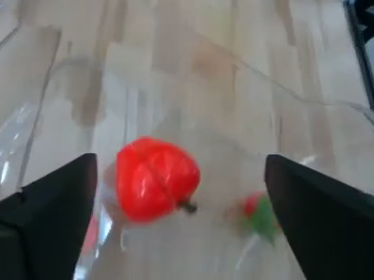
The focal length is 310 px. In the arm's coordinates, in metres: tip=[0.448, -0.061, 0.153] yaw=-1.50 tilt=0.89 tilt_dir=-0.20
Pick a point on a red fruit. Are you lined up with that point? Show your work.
Red fruit: pixel (154, 179)
Going straight down, the gripper lands at: (124, 214)
Gap right in the image ≈ 0.016 m
Gap up in the image ≈ 0.021 m
Image right, in the arm's axes = (cos(yaw), sin(yaw)) = (cos(-1.50), sin(-1.50)) = (0.071, -0.997)
Image up, in the arm's axes = (-sin(yaw), cos(yaw)) = (0.997, 0.071)
Move = gap right * image right + gap up * image up = 0.016 * (0.071, -0.997) + 0.021 * (0.997, 0.071) = (0.022, -0.014) m
Goal = tip + move = (0.448, -0.061) + (0.022, -0.014) = (0.470, -0.075) m
Distance to move = sqrt(0.022^2 + (-0.014)^2) = 0.026 m
Lined up (within 0.02 m)? 0.026 >= 0.02, so no
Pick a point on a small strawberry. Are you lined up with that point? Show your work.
Small strawberry: pixel (257, 212)
Going straight down, the gripper lands at: (124, 214)
Gap right in the image ≈ 0.112 m
Gap up in the image ≈ 0.012 m
Image right, in the arm's axes = (cos(yaw), sin(yaw)) = (cos(-1.50), sin(-1.50)) = (0.071, -0.997)
Image up, in the arm's axes = (-sin(yaw), cos(yaw)) = (0.997, 0.071)
Move = gap right * image right + gap up * image up = 0.112 * (0.071, -0.997) + 0.012 * (0.997, 0.071) = (0.020, -0.111) m
Goal = tip + move = (0.448, -0.061) + (0.020, -0.111) = (0.468, -0.172) m
Distance to move = sqrt(0.020^2 + (-0.111)^2) = 0.113 m
Lined up (within 0.02 m)? 0.113 >= 0.02, so no
